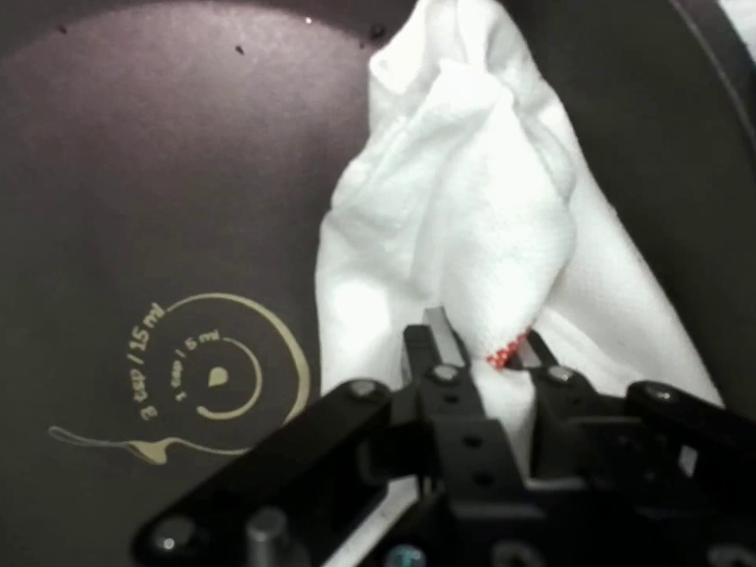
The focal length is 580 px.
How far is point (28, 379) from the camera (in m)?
0.200
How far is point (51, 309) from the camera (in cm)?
19.4
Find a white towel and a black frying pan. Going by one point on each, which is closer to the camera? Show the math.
White towel: pixel (472, 227), depth: about 14.0 cm
Black frying pan: pixel (109, 142), depth: about 18.0 cm
Compare the depths: 14.0 < 18.0
Answer: white towel
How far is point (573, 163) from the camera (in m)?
0.151
